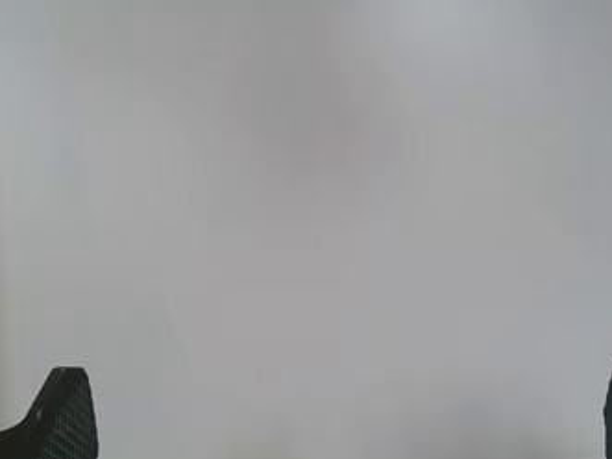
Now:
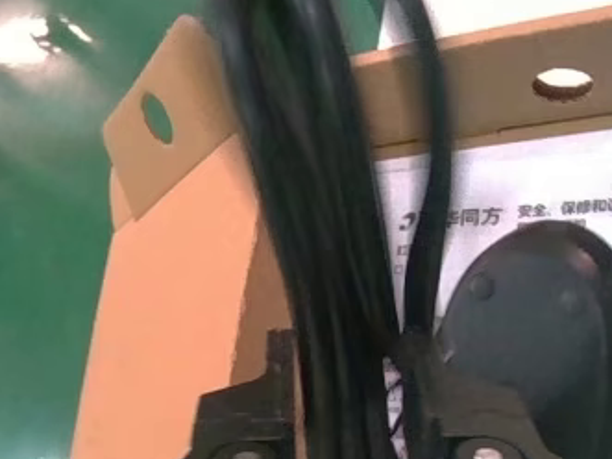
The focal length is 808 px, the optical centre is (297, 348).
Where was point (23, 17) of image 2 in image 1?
out of view
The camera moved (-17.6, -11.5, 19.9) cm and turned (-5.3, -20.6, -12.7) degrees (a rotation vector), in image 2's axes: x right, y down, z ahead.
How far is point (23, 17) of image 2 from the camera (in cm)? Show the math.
In image 1: out of view, so can't triangulate
Depth by eye ≈ 168.3 cm
